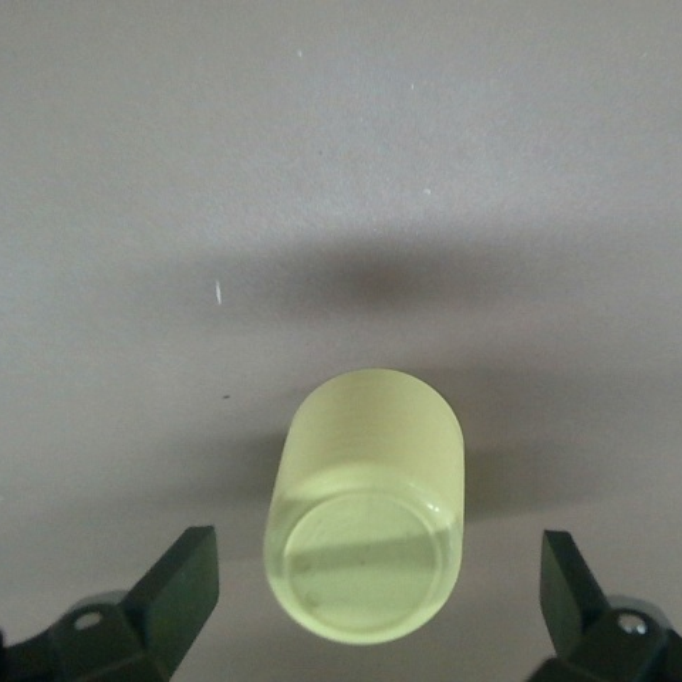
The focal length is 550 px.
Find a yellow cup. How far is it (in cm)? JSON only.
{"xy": [363, 546], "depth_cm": 15.2}
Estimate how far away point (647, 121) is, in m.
0.22
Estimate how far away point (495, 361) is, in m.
0.23
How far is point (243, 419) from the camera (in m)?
0.23
